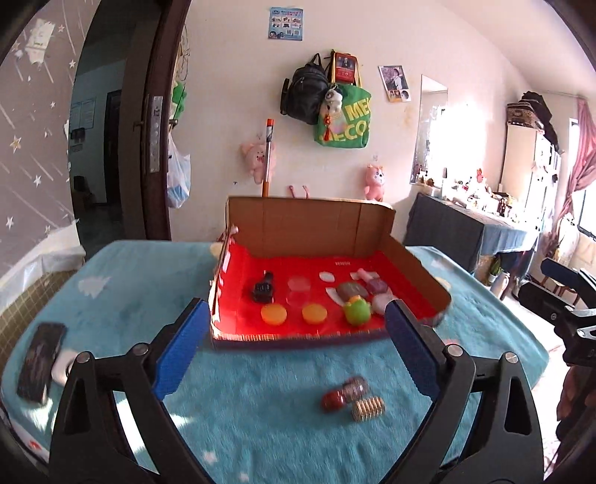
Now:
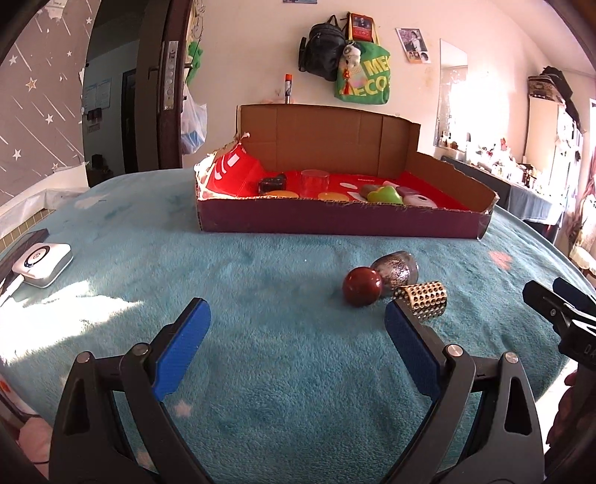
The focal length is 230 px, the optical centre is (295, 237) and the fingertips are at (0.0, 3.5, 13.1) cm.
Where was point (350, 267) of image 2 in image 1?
[326, 381]
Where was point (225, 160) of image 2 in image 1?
[221, 268]
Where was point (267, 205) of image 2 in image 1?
[266, 342]
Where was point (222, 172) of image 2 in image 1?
[221, 284]
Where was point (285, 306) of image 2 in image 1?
[286, 415]
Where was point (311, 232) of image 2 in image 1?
[298, 348]
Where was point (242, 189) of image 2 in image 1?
[240, 299]
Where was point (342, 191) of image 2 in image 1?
[322, 294]
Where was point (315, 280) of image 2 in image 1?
[303, 394]
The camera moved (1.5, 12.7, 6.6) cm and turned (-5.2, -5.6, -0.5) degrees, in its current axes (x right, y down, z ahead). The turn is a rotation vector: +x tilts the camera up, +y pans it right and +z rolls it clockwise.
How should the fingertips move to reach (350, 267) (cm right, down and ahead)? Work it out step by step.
Same point in image 1: (326, 381)
Lens distortion: too large to triangulate
Estimated depth: about 18.1 cm
Right of the camera = (x - centre x) * depth / focal length = (350 - 295) * 18.1 / 230 = 4.3 cm
Down from the camera = (y - centre y) * depth / focal length = (267 - 237) * 18.1 / 230 = 2.4 cm
Offset = (right, down, depth) - fingertips = (4.3, 2.4, 18.1) - (0.0, 3.5, 13.1) = (4.3, -1.1, 5.0) cm
Would closing now pinch that exact spot? no
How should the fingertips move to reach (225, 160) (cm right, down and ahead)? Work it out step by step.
Same point in image 1: (221, 268)
Lens distortion: too large to triangulate
Estimated depth: about 29.9 cm
Right of the camera: about -9.8 cm
Down from the camera: about -10.9 cm
Offset = (right, down, depth) - fingertips = (-9.8, -10.9, 29.9) - (0.0, 3.5, 13.1) = (-9.8, -14.4, 16.8) cm
Would closing now pinch that exact spot? no
